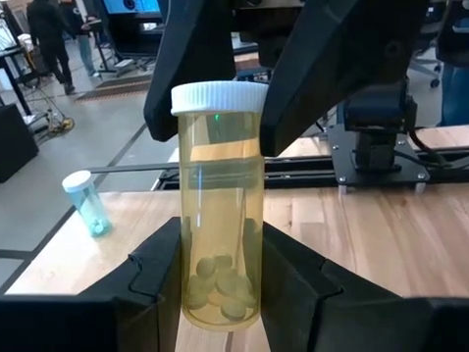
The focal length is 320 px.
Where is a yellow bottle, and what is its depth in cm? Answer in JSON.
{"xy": [217, 106], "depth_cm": 7.7}
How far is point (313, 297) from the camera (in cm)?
6.1
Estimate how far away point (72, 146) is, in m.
3.35
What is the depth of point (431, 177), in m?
0.47
